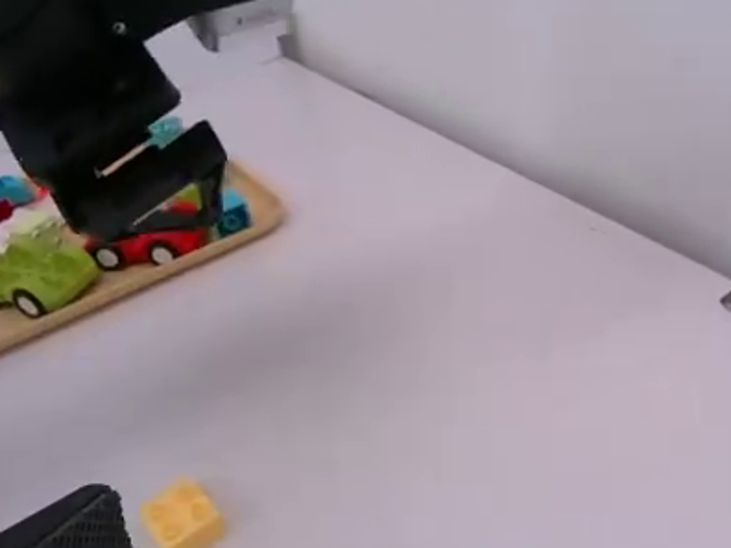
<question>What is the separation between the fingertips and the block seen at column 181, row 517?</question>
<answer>339 mm</answer>
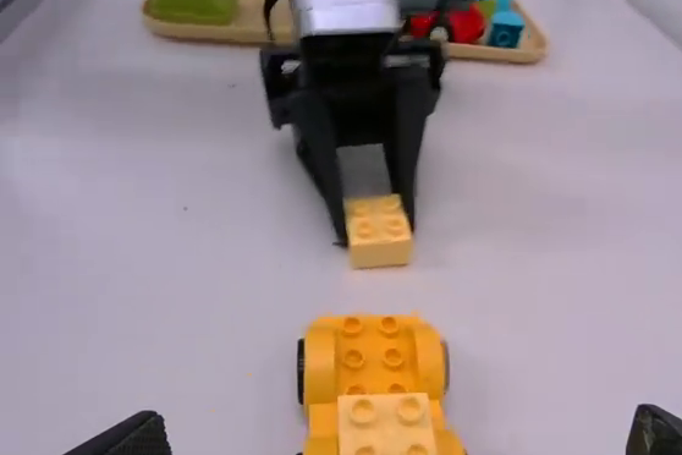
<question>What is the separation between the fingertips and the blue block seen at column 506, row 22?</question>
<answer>441 mm</answer>
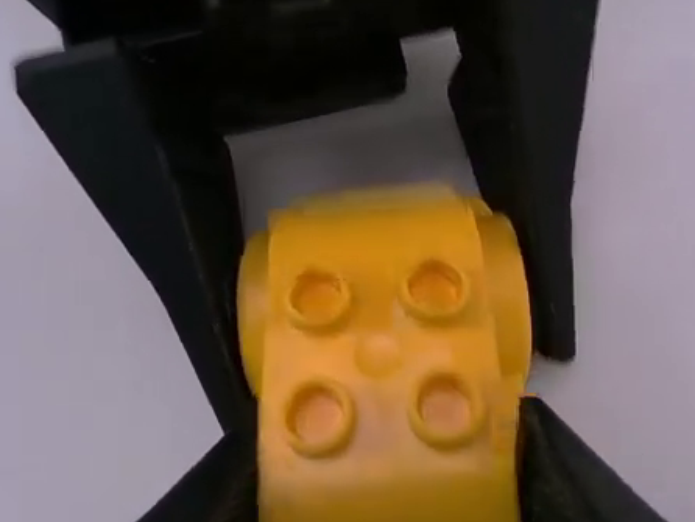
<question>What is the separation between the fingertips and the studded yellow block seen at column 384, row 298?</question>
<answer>24 mm</answer>
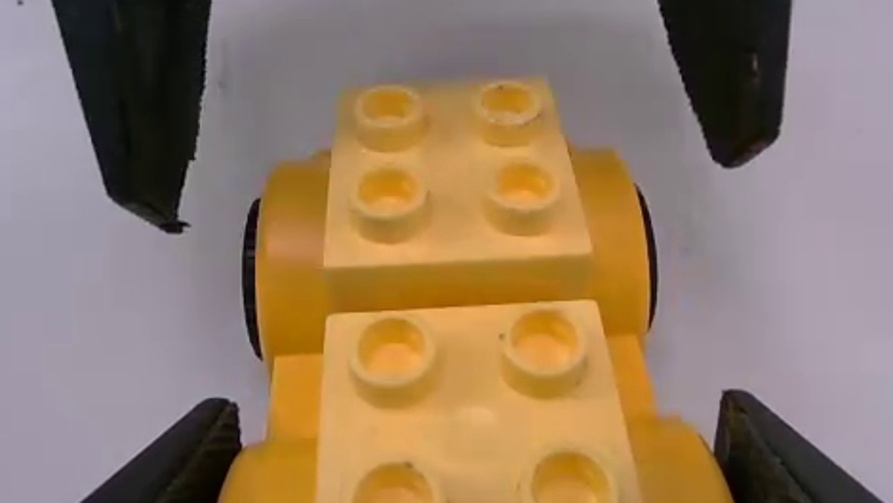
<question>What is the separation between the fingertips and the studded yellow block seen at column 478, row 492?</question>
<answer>27 mm</answer>
